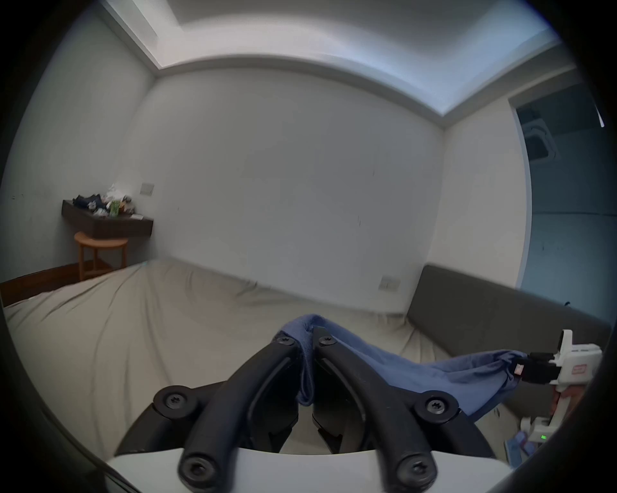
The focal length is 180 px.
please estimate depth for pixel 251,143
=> 117.3 centimeters.
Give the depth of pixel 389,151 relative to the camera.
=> 123.6 centimeters.
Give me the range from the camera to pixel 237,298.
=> 96.7 centimeters.
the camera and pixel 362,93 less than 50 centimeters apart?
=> No.
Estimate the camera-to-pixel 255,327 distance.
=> 74.6 centimeters.
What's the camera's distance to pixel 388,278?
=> 132.5 centimeters.
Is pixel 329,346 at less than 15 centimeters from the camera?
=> Yes.
